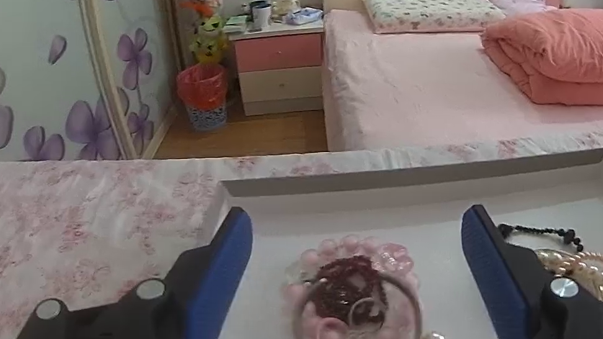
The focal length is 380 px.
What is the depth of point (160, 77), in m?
1.818
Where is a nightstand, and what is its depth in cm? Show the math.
Location: (278, 62)
Opposite edges: (275, 23), (282, 112)
Size in the image = √((282 − 275)² + (112 − 23)²) = 89 px
True size ≈ 46.2 cm
Depth = focal length × true size ÷ size in the image = 380 × 46.2 ÷ 89 = 197.3 cm
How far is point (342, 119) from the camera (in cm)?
112.4
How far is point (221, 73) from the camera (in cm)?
179.7
